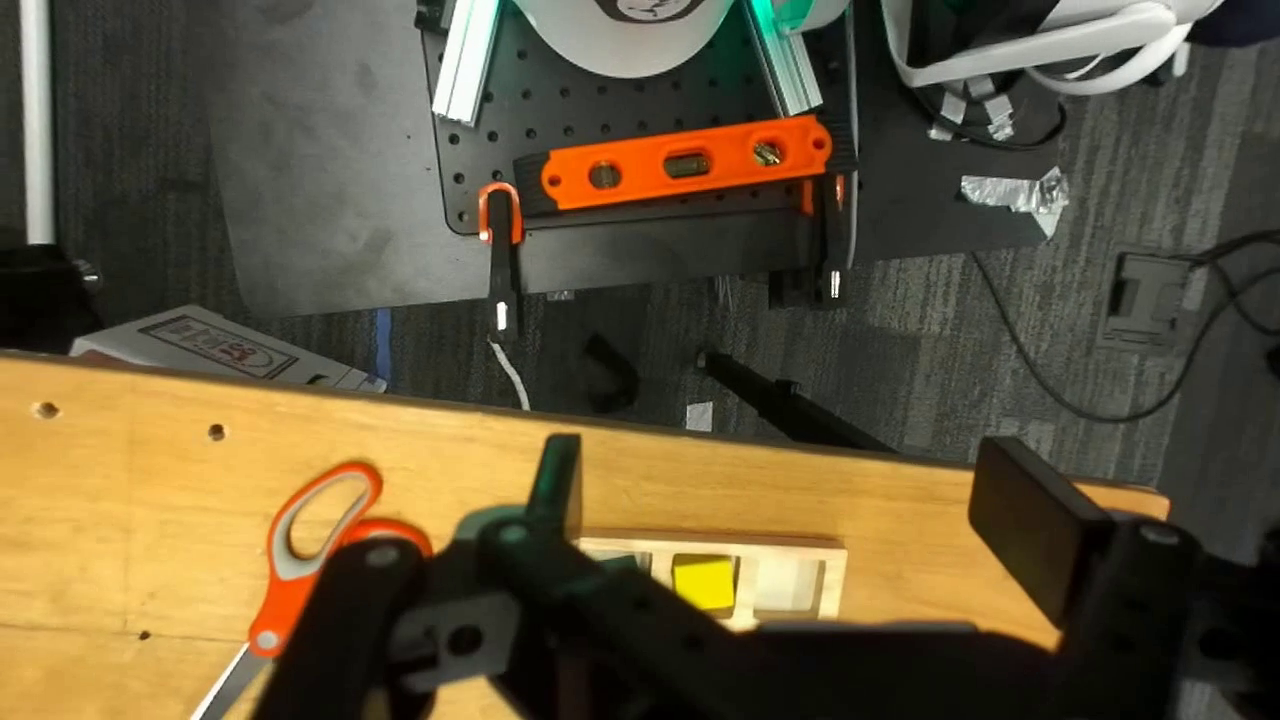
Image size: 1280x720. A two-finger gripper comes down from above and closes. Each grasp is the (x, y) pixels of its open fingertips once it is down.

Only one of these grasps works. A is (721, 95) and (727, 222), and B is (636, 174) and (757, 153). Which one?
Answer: A

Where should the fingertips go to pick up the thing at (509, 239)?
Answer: [[664, 120], [683, 211]]

